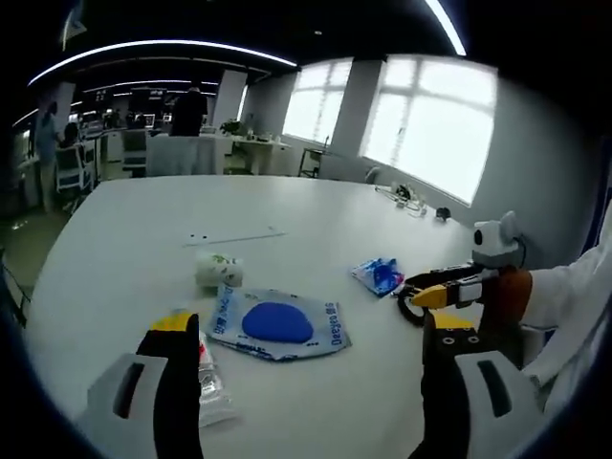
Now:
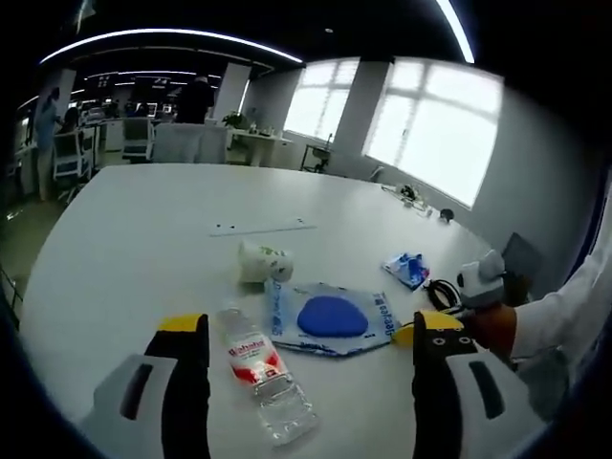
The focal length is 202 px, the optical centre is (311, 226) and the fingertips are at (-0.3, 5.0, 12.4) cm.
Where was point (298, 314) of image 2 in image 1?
[243, 317]
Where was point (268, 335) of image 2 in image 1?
[208, 332]
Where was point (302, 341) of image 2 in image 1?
[239, 342]
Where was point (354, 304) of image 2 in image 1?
[302, 312]
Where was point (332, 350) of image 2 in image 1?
[267, 353]
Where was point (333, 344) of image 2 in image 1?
[270, 348]
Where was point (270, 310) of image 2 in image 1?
[217, 311]
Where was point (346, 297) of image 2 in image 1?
[295, 305]
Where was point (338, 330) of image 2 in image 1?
[279, 335]
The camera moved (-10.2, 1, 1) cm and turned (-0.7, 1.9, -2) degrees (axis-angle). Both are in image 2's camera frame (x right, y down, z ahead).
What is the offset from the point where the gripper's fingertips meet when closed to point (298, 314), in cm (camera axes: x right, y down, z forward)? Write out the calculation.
Match in image 1: (243, 317)
Lens distortion: too large to triangulate
Estimated depth ≈ 26.8 cm
Right of the camera ≈ -1.8 cm
Down from the camera ≈ 12.4 cm
From the fingertips = (right, down, depth) - fingertips = (-1.8, 12.4, 26.8) - (-0.3, 5.0, 12.4) = (-1.5, 7.4, 14.4) cm
Between the fingers? no
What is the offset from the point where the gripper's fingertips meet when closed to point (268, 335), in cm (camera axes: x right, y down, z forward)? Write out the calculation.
Match in image 1: (208, 332)
Lens distortion: too large to triangulate
Estimated depth ≈ 21.7 cm
Right of the camera ≈ -5.3 cm
Down from the camera ≈ 13.2 cm
From the fingertips = (right, down, depth) - fingertips = (-5.3, 13.2, 21.7) - (-0.3, 5.0, 12.4) = (-5.0, 8.2, 9.3) cm
Between the fingers? no
